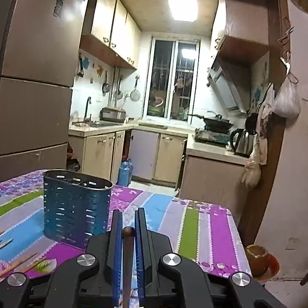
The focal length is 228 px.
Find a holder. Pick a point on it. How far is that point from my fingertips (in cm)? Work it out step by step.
Where the fingertips would meet: pixel (128, 218), depth ≈ 12.9 cm
Holder: pixel (76, 207), depth ≈ 41.8 cm
Forward = object depth − fingertip depth = 41.8 − 12.9 = 28.9 cm
Right of the fingertips ≈ -9.5 cm
Down from the fingertips ≈ 6.2 cm
Total distance = √(forward² + right² + down²) = √(28.9² + (-9.5)² + 6.2²) = 31.0 cm
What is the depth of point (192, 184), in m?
1.59
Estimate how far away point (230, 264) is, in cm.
40.5
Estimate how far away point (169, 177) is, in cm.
309.6
